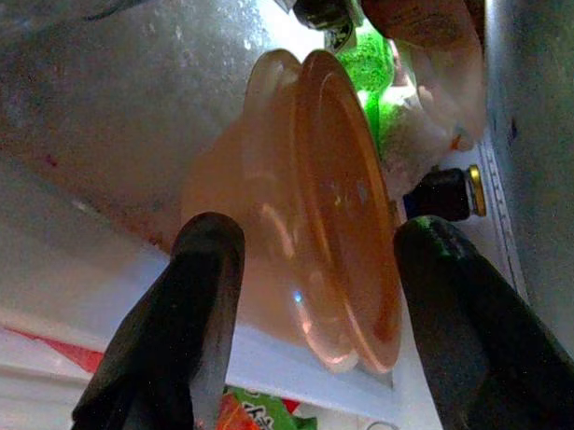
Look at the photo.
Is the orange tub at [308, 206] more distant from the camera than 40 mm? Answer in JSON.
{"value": true}
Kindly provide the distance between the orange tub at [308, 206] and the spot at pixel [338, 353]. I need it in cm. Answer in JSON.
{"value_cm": 5.5}
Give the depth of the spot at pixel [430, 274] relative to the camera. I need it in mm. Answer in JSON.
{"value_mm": 80}
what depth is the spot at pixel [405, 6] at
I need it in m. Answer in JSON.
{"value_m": 0.263}
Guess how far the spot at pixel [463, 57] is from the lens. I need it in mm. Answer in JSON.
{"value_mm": 284}
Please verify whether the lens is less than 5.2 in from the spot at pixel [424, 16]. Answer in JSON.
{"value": false}
